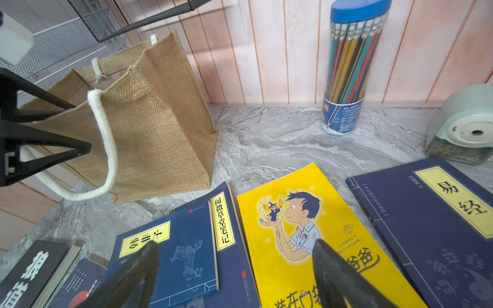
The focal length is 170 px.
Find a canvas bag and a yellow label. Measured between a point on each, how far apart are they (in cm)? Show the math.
Canvas bag: at (161, 123), depth ≈ 27.0 cm
Yellow label: at (158, 233), depth ≈ 30.2 cm
Offset across the image ≈ 17.6 cm
Depth offset = 30.2 - 27.0 = 3.2 cm
Total distance = sqrt(offset across the image^2 + depth offset^2) = sqrt(17.6^2 + 3.2^2) = 17.9 cm
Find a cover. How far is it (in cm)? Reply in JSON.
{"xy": [314, 215], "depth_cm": 24.3}
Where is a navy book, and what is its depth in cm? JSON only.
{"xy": [428, 209], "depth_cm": 22.2}
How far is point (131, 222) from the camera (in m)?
0.368
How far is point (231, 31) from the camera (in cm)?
44.2
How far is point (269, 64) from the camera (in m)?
0.465
